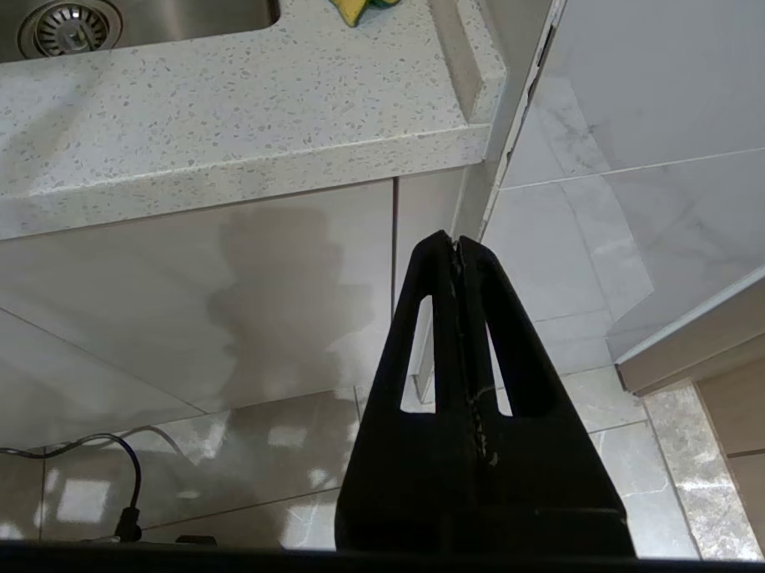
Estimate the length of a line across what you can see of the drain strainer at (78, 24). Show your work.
Actual size: about 11.2 cm
Opposite edges: (20, 31), (120, 19)
Size in pixels = sqrt((120 - 20)^2 + (31 - 19)^2) = 101 px
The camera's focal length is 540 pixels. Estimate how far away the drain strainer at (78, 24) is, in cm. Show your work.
Depth = focal length * actual size / size in pixels = 540 * 11.2 / 101 = 59.9 cm
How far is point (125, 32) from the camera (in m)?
0.61
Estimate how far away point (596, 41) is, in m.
0.27
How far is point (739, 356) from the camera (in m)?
0.91
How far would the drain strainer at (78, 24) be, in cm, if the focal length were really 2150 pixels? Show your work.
Depth = focal length * actual size / size in pixels = 2150 * 11.2 / 101 = 238.4 cm
